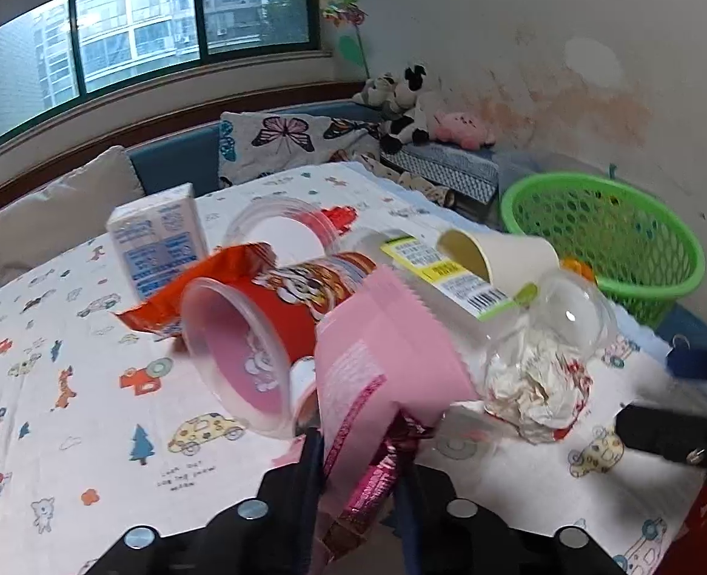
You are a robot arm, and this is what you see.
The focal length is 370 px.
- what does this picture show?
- it shows a robot-style gripper at a messy heap of food packaging and cups on a patterned cloth in a room with a window.
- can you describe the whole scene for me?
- a black gripper is reaching into a pile of empty packaging, cups and crumpled wrappers on a surface covered with a white cloth printed with cartoon cars, trees and animals. behind the pile there are cushions, some stuffed toys and a plastic basket near the wall. a window at the upper left looks out on a building.
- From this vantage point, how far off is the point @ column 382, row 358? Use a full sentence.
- The estimated depth of the point @ column 382, row 358 from the camera is 9.6 centimetres.
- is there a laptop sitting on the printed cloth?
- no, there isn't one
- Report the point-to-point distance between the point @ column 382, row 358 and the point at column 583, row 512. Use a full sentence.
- From the point @ column 382, row 358 to the point at column 583, row 512 it is 15.0 centimetres.
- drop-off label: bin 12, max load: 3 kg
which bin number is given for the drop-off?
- the drop-off is bin 12.
